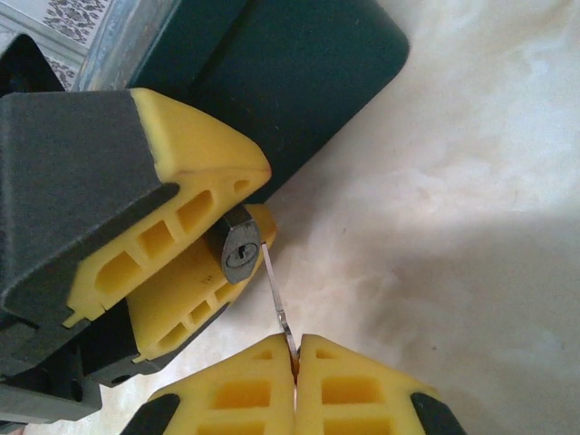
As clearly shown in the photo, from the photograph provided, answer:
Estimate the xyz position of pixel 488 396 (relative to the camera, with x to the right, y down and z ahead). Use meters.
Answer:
(0.046, 0.041, 0.082)

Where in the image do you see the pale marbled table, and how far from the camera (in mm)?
[471, 181], 99 mm

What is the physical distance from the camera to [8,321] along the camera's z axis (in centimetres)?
6.7

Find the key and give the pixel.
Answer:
(276, 290)

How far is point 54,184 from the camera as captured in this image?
7.0 centimetres

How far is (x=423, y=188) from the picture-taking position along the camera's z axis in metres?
0.11

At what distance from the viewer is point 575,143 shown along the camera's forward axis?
3.28 inches

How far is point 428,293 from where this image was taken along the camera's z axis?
0.327 ft

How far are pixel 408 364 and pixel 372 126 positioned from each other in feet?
0.27

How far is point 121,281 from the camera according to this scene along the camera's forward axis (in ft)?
0.26

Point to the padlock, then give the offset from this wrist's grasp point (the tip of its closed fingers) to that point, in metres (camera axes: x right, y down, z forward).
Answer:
(236, 254), offset (-0.017, -0.025, 0.013)

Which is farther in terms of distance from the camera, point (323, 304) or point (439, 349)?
point (323, 304)

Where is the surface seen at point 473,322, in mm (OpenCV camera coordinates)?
(46, 25, 89)

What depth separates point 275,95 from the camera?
12.1cm

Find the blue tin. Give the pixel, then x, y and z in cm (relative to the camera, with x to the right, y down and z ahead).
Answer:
[300,82], at (0.3, -4.7, 12.0)

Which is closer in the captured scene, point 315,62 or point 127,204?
point 127,204

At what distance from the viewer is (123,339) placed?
0.337 feet

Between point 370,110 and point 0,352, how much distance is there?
12.9cm

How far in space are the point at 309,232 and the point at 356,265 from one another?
0.03 metres

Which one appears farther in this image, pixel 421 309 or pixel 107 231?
pixel 421 309

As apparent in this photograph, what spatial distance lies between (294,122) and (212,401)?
0.10 metres
